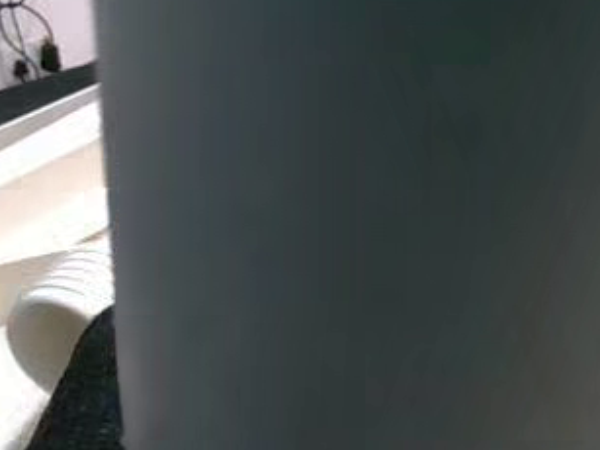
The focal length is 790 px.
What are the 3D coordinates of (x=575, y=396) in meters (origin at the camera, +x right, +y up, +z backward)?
(0.019, -0.012, -0.055)

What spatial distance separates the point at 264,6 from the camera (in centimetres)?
4.7

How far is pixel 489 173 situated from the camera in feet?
0.160

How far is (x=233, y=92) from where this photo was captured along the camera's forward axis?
0.162 feet

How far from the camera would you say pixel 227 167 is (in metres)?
0.051

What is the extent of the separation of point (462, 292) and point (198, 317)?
18 mm

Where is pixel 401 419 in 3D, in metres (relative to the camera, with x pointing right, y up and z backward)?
(0.007, -0.014, -0.056)

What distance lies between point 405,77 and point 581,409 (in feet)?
0.088

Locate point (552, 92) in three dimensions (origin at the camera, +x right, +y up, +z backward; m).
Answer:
(0.014, 0.008, -0.048)

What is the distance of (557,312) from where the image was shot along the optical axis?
5.2cm

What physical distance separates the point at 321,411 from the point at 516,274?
0.65 inches

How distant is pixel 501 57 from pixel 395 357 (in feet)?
0.067

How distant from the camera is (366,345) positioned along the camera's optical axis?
5.4 centimetres

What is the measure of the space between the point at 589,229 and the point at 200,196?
25 mm

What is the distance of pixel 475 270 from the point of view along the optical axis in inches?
2.01

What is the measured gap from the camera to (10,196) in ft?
1.297

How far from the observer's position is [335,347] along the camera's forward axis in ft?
0.177
